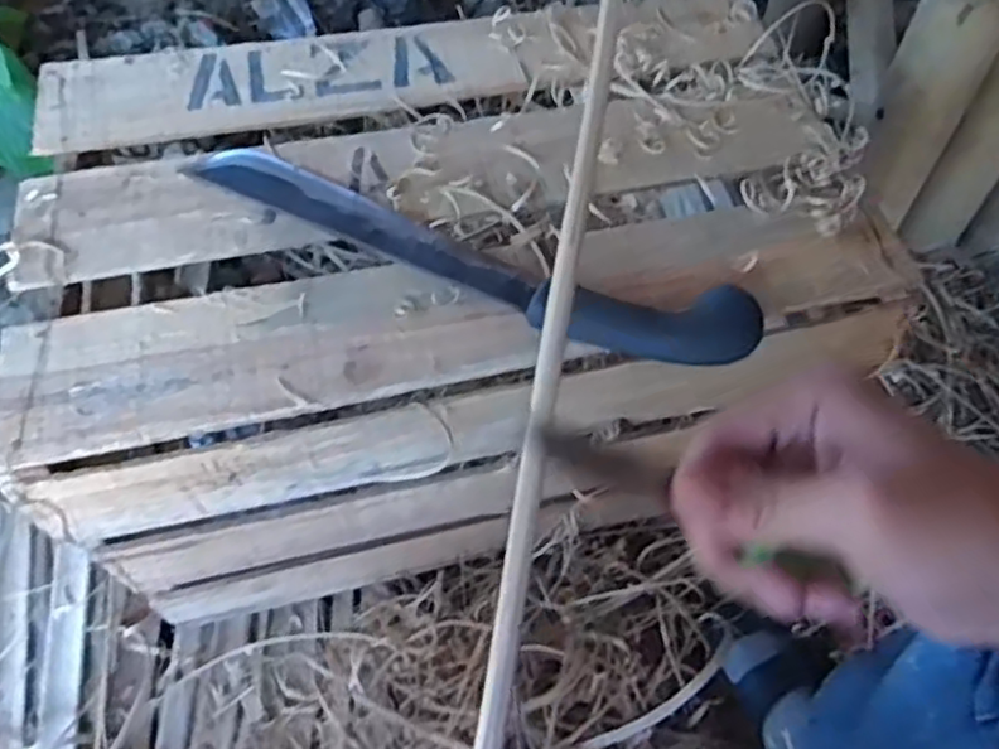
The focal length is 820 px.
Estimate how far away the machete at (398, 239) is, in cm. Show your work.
Endpoints: (181, 165), (765, 334)
Physical span ≈ 39.6 cm
Span in pixels = √((765 - 181)² + (334 - 165)²) = 608 px
Depth = focal length × physical span / span in pixels = 820 × 39.6 / 608 = 53.4 cm
